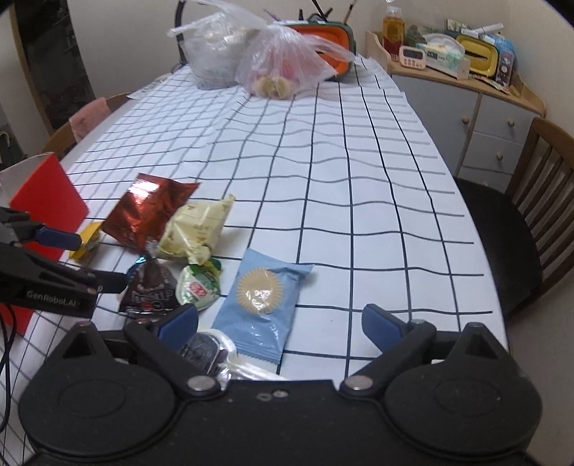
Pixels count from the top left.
- What's the 3D distance the spot at x=249, y=50 to the light blue packet @ x=261, y=301? (in millimetres)
- 520 millimetres
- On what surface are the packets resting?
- The packets are resting on a table covered with a white cloth that has a dark grid pattern.
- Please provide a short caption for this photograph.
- Gripper above assorted snack packets
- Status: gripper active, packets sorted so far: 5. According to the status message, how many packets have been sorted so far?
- The status message states that 5 packets have been sorted so far.
- From the camera, how far is the chocolate pouch @ x=150, y=290? (in millimetres)
- 192 millimetres
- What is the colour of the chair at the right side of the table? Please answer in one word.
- Brown
